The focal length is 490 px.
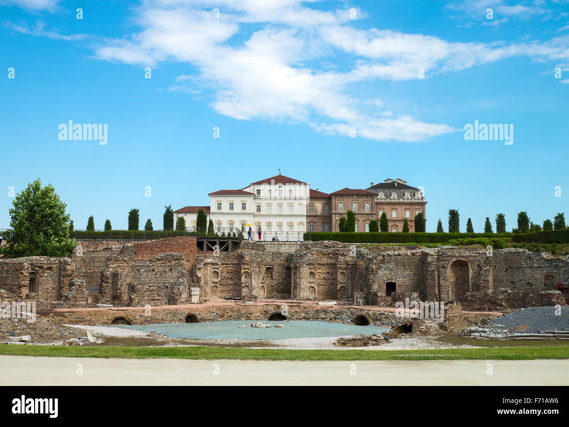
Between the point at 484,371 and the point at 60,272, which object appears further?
the point at 60,272

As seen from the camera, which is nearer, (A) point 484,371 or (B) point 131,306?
(A) point 484,371

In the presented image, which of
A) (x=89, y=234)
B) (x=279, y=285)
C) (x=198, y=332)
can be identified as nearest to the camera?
(x=198, y=332)

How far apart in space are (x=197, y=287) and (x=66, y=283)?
9.87 metres

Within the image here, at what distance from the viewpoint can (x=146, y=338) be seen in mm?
22836

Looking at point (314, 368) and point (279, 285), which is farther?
point (279, 285)

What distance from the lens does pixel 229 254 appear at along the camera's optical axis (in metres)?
48.1

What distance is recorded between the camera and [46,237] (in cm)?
4600

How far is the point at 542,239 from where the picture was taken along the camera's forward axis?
1831 inches

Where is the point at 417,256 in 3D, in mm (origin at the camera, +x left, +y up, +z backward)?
(-11619, -3797, -43202)

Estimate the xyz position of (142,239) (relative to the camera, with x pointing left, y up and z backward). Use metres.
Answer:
(17.31, -3.23, -60.27)

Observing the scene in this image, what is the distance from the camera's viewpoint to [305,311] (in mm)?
35966

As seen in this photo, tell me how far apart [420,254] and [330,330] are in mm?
18248

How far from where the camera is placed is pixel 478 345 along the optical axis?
21378mm

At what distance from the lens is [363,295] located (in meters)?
40.6

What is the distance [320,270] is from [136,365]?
113ft

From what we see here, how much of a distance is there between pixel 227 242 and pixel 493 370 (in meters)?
45.0

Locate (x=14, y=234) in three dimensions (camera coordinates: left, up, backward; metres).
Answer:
(24.94, -1.94, -45.57)

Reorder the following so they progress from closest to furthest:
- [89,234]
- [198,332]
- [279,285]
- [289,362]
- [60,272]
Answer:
[289,362]
[198,332]
[60,272]
[279,285]
[89,234]

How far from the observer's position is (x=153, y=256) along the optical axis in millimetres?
42891

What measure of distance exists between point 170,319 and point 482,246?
1315 inches

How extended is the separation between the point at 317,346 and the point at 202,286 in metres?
25.7

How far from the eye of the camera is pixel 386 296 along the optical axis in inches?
1493
